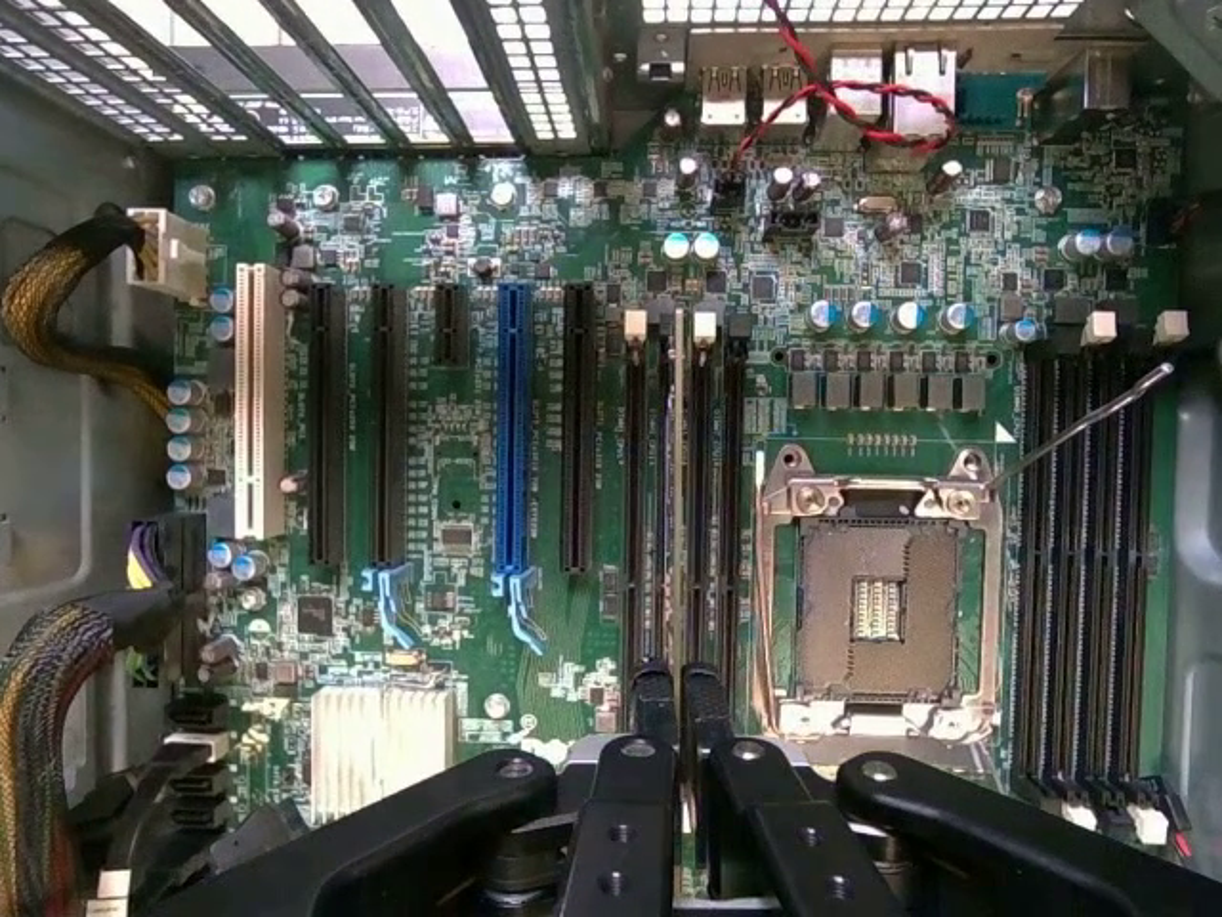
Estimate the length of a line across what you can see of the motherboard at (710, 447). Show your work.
True size: about 31.6 cm
Opposite edges: (170, 471), (1168, 428)
Size in the image = sqrt((1168 - 170)^2 + (471 - 428)^2) = 999 px
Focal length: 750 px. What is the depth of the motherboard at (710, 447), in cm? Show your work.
Distance = focal length * true size / size in the image = 750 * 31.6 / 999 = 23.7 cm
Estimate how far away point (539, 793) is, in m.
0.098
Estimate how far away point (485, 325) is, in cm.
24.2
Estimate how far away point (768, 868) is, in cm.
7.9
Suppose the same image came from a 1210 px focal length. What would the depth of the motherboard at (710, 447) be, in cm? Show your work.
Distance = focal length * true size / size in the image = 1210 * 31.6 / 999 = 38.3 cm
